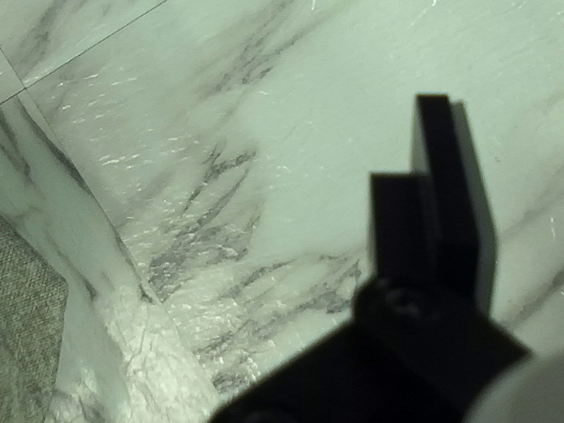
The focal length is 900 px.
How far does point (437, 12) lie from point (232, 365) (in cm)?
21.8

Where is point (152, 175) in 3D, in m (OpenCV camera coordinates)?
(-0.068, -0.020, 0.486)

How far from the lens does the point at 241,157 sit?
0.480 metres

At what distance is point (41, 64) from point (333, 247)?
0.597ft

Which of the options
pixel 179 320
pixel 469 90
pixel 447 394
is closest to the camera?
pixel 447 394

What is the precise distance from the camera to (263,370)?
49.9 centimetres

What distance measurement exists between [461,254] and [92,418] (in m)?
0.437

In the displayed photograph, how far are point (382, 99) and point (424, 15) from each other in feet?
0.159

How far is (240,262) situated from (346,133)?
90mm

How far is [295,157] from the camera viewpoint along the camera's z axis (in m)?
0.477

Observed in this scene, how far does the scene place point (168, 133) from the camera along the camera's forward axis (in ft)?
1.580

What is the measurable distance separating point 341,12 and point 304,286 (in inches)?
5.78

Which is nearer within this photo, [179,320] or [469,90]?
[469,90]

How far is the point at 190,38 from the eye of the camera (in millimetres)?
472

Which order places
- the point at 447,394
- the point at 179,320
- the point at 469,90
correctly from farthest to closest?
the point at 179,320
the point at 469,90
the point at 447,394

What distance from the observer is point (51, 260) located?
499 millimetres

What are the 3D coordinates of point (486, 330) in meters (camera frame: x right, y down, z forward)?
(0.022, 0.013, 0.098)

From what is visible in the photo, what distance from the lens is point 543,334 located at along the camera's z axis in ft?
1.576

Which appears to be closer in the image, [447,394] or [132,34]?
[447,394]

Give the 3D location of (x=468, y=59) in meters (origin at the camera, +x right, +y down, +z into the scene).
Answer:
(0.097, -0.079, 0.460)

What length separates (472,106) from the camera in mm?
464

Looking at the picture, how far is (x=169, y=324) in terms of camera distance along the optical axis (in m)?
0.499
